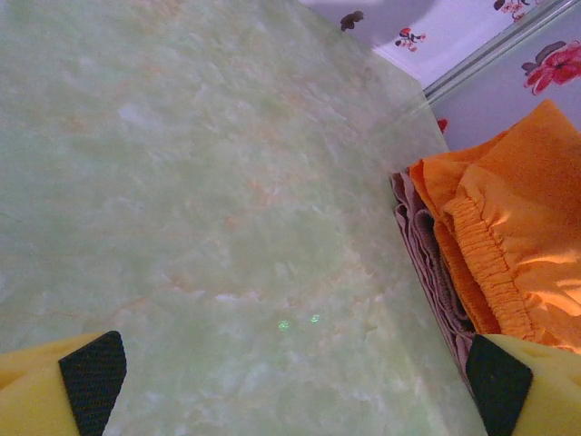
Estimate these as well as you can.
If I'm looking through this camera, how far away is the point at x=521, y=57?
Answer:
Its depth is about 69.6 centimeters.
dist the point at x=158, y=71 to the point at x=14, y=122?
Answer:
I'd say 12.2 centimeters.
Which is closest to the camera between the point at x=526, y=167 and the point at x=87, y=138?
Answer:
The point at x=87, y=138 is the nearer one.
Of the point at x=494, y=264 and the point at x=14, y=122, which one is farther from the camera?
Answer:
The point at x=494, y=264 is farther.
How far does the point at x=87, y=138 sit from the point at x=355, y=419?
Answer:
That's roughly 28.0 centimeters.
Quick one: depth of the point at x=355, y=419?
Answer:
I'd estimate 27.5 centimeters.
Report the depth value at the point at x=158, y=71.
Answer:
It's about 29.3 centimeters away.
